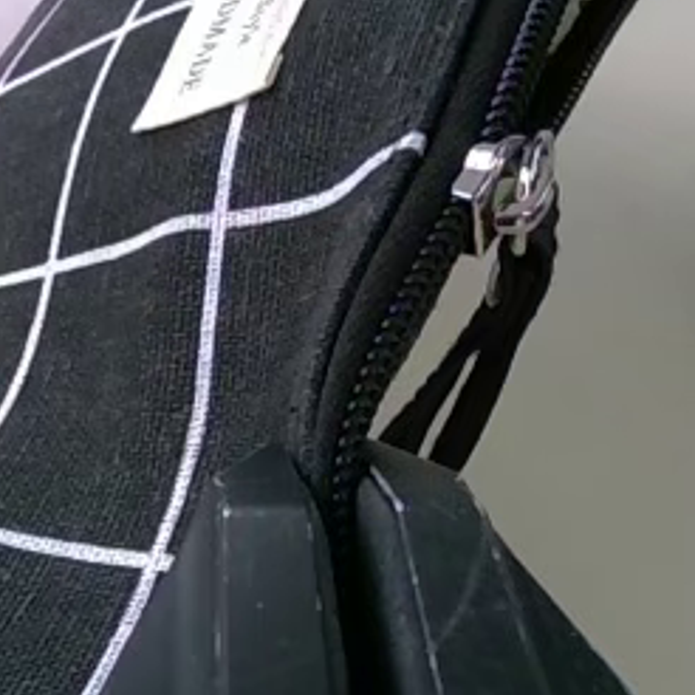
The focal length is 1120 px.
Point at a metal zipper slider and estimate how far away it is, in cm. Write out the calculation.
Location: (504, 187)
Endpoints: (500, 141), (512, 254)
Size in pixels = √((512 - 500)² + (254 - 141)²) = 114 px
Actual size ≈ 1.1 cm
Depth = focal length × actual size / size in pixels = 1120 × 1.1 / 114 = 10.8 cm
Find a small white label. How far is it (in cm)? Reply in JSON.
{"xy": [221, 63], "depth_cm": 14.8}
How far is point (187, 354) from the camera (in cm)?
12.4
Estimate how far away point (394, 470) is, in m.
0.085
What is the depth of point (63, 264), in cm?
14.7
